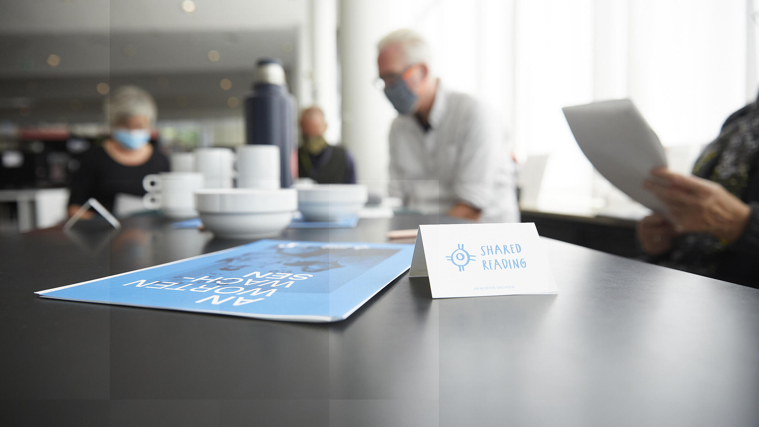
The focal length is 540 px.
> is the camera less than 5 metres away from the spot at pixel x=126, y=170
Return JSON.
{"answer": true}
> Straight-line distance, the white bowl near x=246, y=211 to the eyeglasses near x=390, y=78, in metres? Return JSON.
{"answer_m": 1.151}
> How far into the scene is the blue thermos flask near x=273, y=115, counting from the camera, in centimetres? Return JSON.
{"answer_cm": 103.9}
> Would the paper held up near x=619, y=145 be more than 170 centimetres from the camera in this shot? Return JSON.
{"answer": false}
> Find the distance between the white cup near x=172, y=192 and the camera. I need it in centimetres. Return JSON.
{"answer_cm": 103.3}
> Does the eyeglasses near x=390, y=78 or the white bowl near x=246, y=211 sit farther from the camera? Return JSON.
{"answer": "eyeglasses"}
